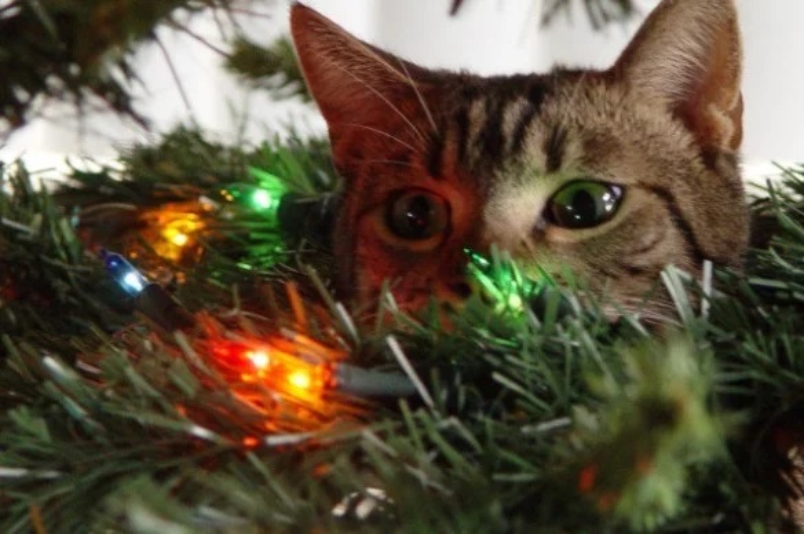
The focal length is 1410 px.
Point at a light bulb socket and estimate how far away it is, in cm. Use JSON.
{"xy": [163, 308], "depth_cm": 34.9}
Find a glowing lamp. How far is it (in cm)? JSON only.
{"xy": [501, 281], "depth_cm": 31.5}
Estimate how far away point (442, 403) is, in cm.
28.1
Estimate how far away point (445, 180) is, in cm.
39.4
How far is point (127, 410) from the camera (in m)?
0.283
